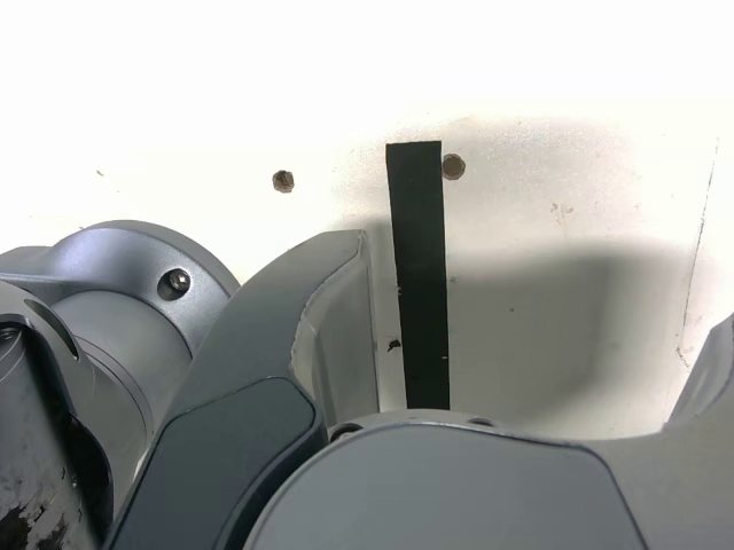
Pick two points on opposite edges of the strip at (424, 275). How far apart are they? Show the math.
Actual span ≈ 1.9 cm
Edge pixels: (397, 277), (445, 275)
Span in pixels = sqrt((445 - 397)^2 + (277 - 275)^2) = 48 px
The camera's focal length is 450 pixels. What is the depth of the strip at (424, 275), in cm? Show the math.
Depth = focal length * actual span / span in pixels = 450 * 1.9 / 48 = 17.8 cm
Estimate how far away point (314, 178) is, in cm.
17.1
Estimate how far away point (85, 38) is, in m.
0.16
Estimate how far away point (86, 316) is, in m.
0.16
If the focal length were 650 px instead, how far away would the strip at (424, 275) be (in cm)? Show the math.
Depth = focal length * actual span / span in pixels = 650 * 1.9 / 48 = 25.7 cm
